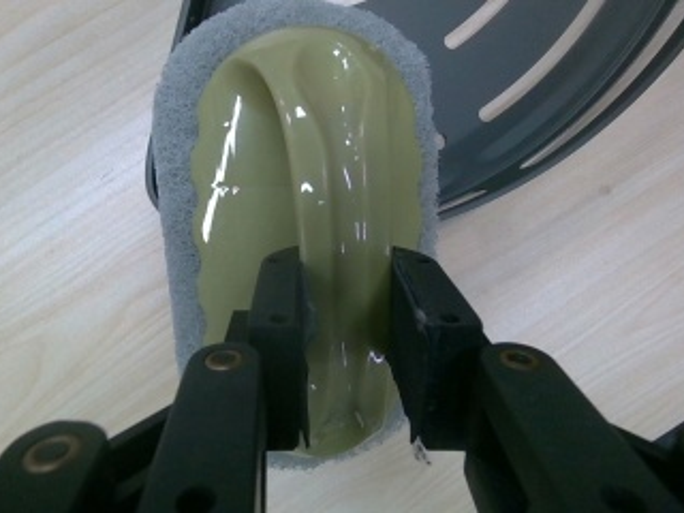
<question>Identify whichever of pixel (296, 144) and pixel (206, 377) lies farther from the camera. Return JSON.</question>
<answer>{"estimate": "pixel (296, 144)"}</answer>
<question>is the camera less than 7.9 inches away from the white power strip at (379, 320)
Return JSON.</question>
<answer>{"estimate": null}</answer>
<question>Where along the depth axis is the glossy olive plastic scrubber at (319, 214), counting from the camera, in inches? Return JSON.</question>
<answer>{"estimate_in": 4}</answer>
